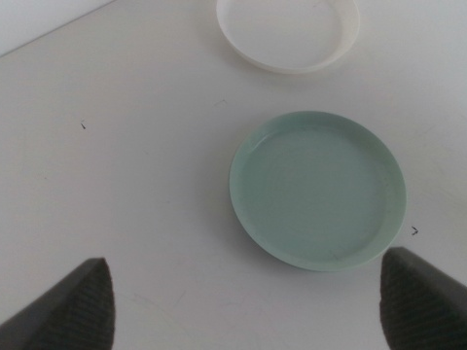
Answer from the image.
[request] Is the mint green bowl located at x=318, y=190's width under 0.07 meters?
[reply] No.
